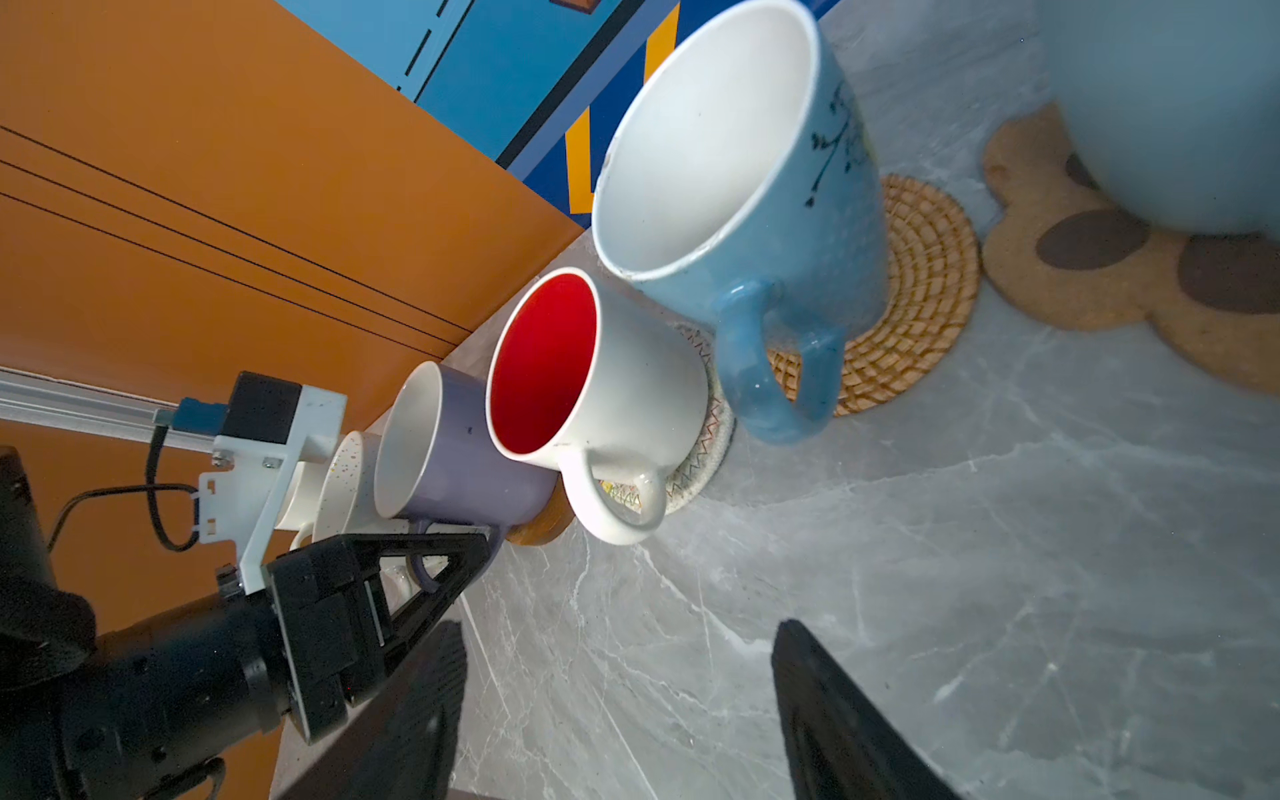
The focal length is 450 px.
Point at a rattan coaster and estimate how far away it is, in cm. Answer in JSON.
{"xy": [928, 277], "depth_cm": 17.6}
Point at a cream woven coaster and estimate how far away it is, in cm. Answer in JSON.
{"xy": [714, 430], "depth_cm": 22.5}
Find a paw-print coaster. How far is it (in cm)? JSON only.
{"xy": [1108, 305], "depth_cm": 13.6}
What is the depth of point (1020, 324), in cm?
15.5
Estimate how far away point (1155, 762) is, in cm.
11.2
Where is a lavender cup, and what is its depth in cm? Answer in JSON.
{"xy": [457, 457], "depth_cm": 23.8}
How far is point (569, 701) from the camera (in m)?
0.249
